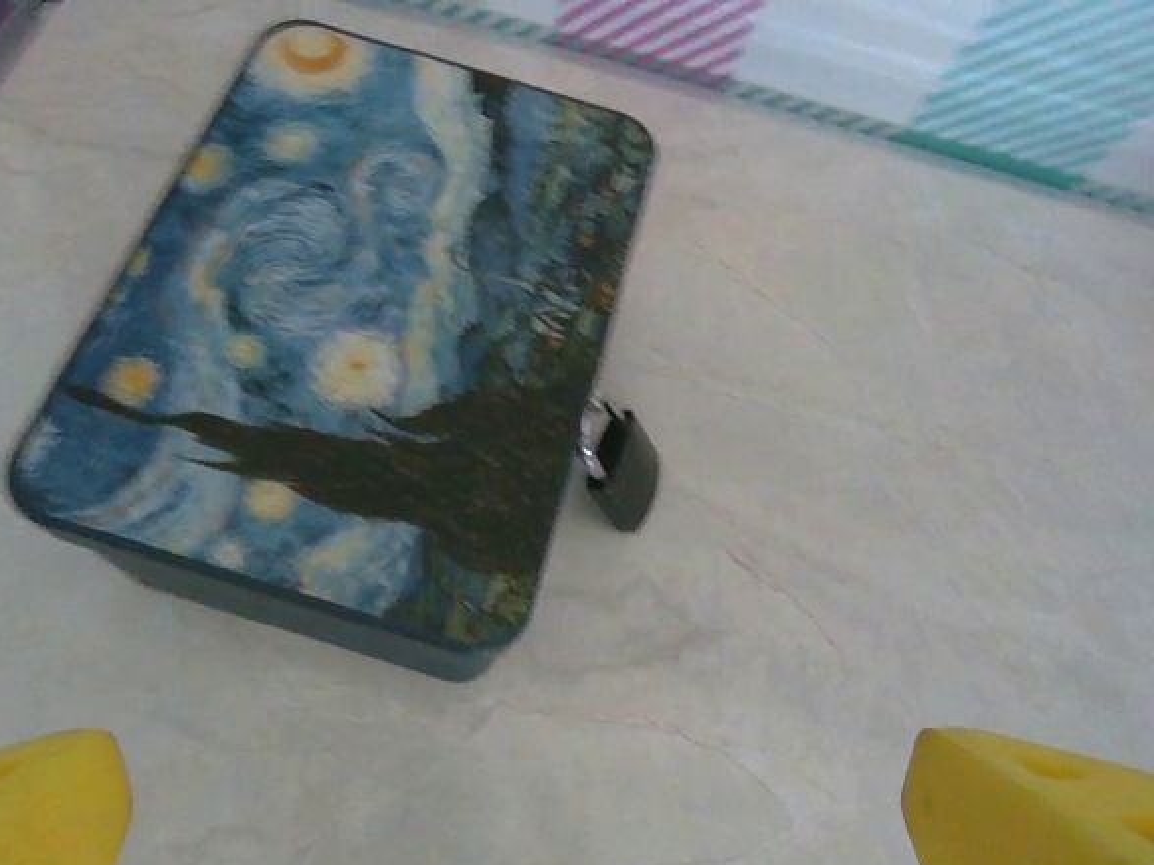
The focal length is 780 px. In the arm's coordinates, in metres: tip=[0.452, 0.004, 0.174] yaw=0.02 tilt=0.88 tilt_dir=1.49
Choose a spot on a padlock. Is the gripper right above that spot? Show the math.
Padlock: pixel (620, 468)
Going straight down, the gripper lands at: (449, 805)
Gap right in the image ≈ 0.049 m
Gap up in the image ≈ 0.098 m
Image right, in the arm's axes = (cos(yaw), sin(yaw)) = (cos(0.02), sin(0.02)) = (1.000, 0.020)
Image up, in the arm's axes = (-sin(yaw), cos(yaw)) = (-0.020, 1.000)
Move = gap right × image right + gap up × image up = 0.049 × (1.000, 0.020) + 0.098 × (-0.020, 1.000) = (0.047, 0.099) m
Target = tip + move = (0.452, 0.004) + (0.047, 0.099) = (0.499, 0.103) m
Distance to move = √(0.047² + 0.099²) = 0.110 m
Lined up (within 0.02 m)? 0.110 ≥ 0.02, so no
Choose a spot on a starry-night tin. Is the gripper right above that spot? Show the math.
Starry-night tin: pixel (345, 317)
Going straight down, the gripper lands at: (449, 805)
Gap right in the image ≈ -0.035 m
Gap up in the image ≈ 0.116 m
Image right, in the arm's axes = (cos(yaw), sin(yaw)) = (cos(0.02), sin(0.02)) = (1.000, 0.020)
Image up, in the arm's axes = (-sin(yaw), cos(yaw)) = (-0.020, 1.000)
Move = gap right × image right + gap up × image up = -0.035 × (1.000, 0.020) + 0.116 × (-0.020, 1.000) = (-0.037, 0.115) m
Target = tip + move = (0.452, 0.004) + (-0.037, 0.115) = (0.415, 0.119) m
Distance to move = √((-0.037)² + 0.115²) = 0.121 m
Lined up (within 0.02 m)? 0.121 ≥ 0.02, so no
